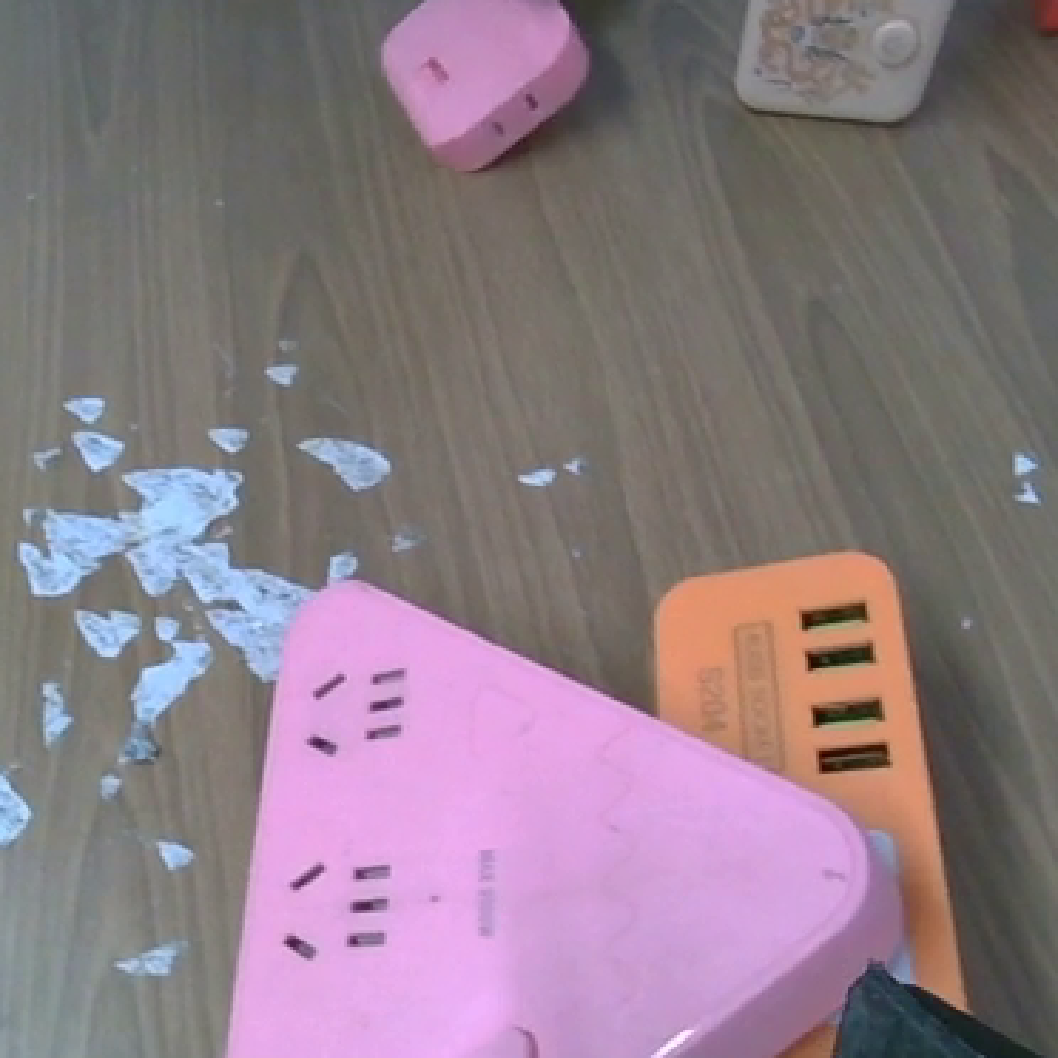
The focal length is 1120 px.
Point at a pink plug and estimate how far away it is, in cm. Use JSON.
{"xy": [484, 58], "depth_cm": 34.9}
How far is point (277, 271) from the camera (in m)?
0.347
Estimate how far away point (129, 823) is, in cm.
26.0
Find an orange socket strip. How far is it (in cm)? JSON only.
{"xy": [780, 666], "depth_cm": 22.1}
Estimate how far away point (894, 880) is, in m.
0.182
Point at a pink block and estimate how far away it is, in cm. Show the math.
Location: (541, 922)
Edge pixels: (241, 959), (799, 1037)
Apparent span = √((799 - 241)² + (1037 - 959)²) = 563 px
Physical span ≈ 10.0 cm
Distance from the camera = focal length × physical span / apparent span = 1120 × 10.0 / 563 = 19.9 cm
